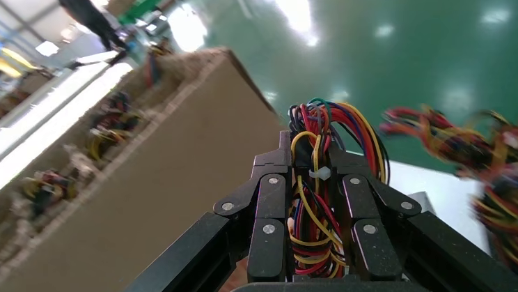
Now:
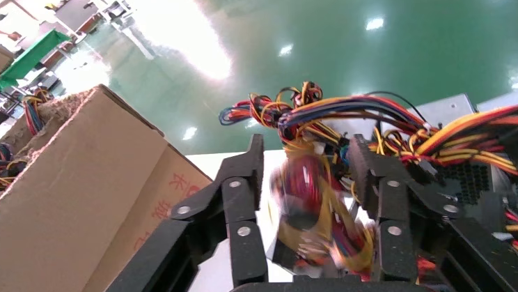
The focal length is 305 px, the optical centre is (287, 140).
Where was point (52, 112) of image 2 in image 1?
[171, 68]
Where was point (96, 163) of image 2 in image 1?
[209, 141]
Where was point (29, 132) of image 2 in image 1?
[146, 83]
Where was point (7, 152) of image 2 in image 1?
[124, 101]
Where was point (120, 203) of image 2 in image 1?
[224, 190]
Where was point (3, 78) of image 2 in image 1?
[127, 16]
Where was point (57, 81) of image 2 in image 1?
[167, 25]
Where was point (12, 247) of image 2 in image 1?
[117, 221]
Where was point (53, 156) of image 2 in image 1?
[170, 127]
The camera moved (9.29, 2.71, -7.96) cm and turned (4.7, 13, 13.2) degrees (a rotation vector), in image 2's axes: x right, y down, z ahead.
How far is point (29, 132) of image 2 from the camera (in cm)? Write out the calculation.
Match in image 1: (146, 83)
Lens distortion: small
Corrected for the turn = (146, 83) rotated by (-4.7, -13, -13.2) degrees = (44, 149)
Shift in y = 149 - 132 = 17 px
Pixels from centre = 149 - 140 = 9 px
Depth = (focal length × move down - pixels from centre × move ahead) / shift = (305 × 2.71 - 9 × (-7.96)) / 17 = (826.55 - (-71.64)) / 17 = 898.19 / 17 = 52.8 cm
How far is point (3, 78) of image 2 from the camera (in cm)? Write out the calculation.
Match in image 1: (127, 16)
Lens distortion: small
Corrected for the turn = (127, 16) rotated by (-4.7, -13, -13.2) degrees = (5, 79)
Shift in x = 5 - 3 = 2 px, too small to triangulate
Depth by eye ≈ 403.4 cm
